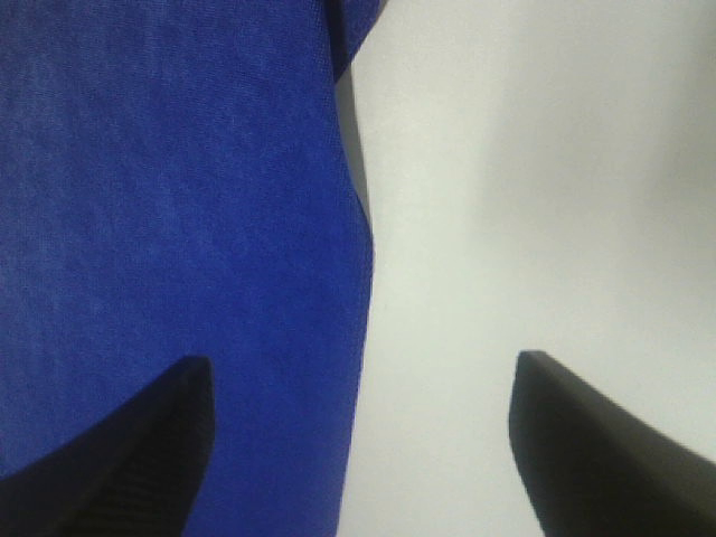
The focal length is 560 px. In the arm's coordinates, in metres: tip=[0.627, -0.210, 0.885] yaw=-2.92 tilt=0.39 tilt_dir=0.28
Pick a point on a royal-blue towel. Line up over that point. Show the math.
Royal-blue towel: at (182, 218)
Going straight down, the gripper lands at: (473, 210)
Error right in the picture ~ -0.147 m
Error up in the picture ~ -0.022 m
Picture right, in the arm's axes = (cos(yaw), sin(yaw)) = (cos(-2.92), sin(-2.92)) = (-0.976, -0.220)
Picture up, in the arm's axes = (-sin(yaw), cos(yaw)) = (0.220, -0.976)
Move = error right * picture right + error up * picture up = -0.147 * (-0.976, -0.220) + (-0.022) * (0.220, -0.976) = (0.139, 0.054) m
New position = tip + move = (0.627, -0.210) + (0.139, 0.054) = (0.766, -0.156) m
Length of the move = sqrt(0.139**2 + 0.054**2) = 0.149 m
Lined up to begin with (within 0.02 m)? 0.149 >= 0.02, so no
